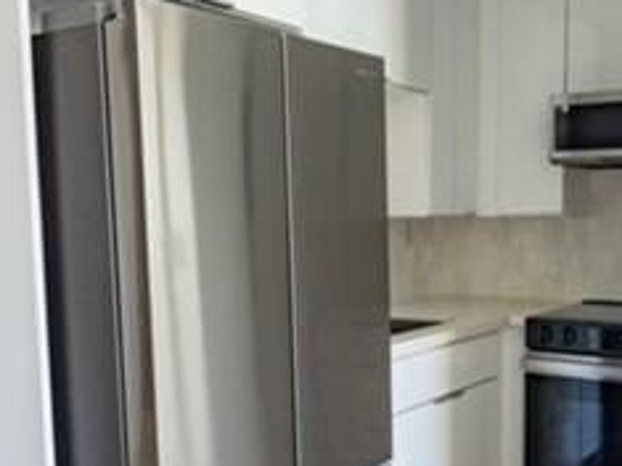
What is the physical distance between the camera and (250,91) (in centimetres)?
173

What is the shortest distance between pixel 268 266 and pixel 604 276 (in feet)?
7.12

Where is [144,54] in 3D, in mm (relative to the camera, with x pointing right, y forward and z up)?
(-285, 1546, 310)

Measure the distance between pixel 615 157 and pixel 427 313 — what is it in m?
0.94

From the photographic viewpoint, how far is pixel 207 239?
1.65 meters

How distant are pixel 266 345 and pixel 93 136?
0.53m

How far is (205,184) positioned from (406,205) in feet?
5.80

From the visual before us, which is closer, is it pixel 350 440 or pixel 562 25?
pixel 350 440

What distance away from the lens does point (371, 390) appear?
207 cm

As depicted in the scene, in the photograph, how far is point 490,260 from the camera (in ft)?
12.5

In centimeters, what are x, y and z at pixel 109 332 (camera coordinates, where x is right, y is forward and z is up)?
(-37, 159, -19)

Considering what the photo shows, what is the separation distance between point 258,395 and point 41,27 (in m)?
0.83

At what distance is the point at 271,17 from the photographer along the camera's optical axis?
7.20ft

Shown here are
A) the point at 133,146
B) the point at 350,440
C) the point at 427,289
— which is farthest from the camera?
the point at 427,289

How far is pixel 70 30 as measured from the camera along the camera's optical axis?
5.34 ft

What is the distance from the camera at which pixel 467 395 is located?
9.80 feet

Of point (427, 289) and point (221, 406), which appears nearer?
point (221, 406)

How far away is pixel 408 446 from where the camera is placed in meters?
2.67

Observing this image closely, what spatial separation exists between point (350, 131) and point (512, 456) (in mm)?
1777

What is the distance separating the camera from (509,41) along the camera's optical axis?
137 inches

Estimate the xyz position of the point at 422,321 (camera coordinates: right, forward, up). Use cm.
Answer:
(42, 306, -34)

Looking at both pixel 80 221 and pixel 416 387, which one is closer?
pixel 80 221

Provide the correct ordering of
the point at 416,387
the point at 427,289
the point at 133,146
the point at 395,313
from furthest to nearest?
the point at 427,289 > the point at 395,313 > the point at 416,387 > the point at 133,146
